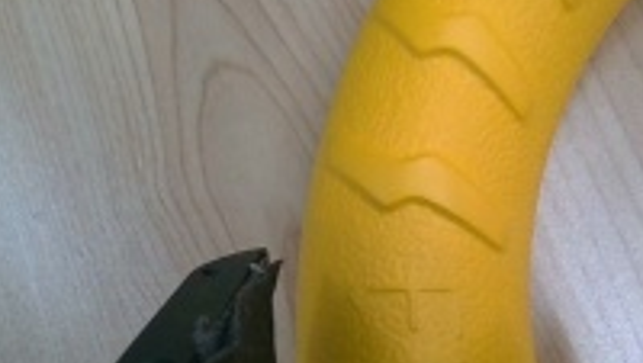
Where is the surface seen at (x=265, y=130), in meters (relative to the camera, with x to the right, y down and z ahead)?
(-0.012, -0.011, 0.161)

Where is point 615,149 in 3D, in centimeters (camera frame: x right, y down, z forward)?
(6.4, -0.7, 14.7)

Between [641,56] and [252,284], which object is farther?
[641,56]

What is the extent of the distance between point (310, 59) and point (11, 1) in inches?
2.88

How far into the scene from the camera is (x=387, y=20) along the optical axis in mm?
122

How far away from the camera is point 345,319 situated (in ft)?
0.35

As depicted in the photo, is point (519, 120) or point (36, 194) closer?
point (519, 120)

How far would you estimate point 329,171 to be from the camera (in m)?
0.12

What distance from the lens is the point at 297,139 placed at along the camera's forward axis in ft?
0.52

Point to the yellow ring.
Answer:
[438, 293]

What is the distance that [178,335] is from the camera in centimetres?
7.6

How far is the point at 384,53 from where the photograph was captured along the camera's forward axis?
0.12 meters

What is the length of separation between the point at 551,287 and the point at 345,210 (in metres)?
0.06

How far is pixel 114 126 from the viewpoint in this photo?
167 mm

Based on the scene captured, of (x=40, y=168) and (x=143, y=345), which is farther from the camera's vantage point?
(x=40, y=168)

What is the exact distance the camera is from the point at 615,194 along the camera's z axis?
0.475ft

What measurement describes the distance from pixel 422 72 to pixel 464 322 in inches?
1.60
